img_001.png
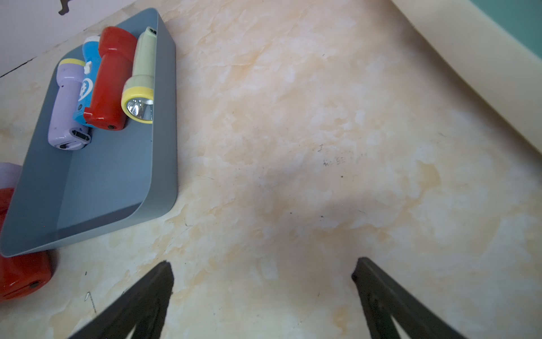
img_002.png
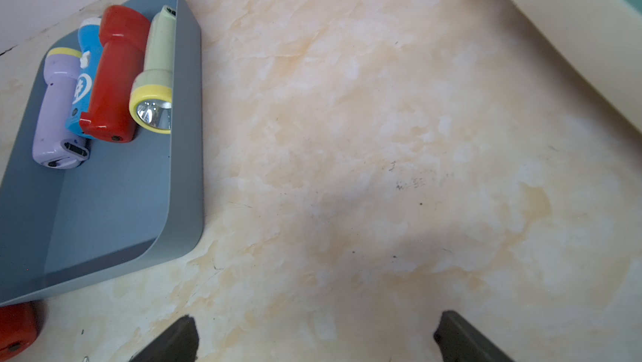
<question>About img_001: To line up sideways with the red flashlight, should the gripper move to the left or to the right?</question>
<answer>left</answer>
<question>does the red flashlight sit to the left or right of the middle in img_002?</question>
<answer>left</answer>
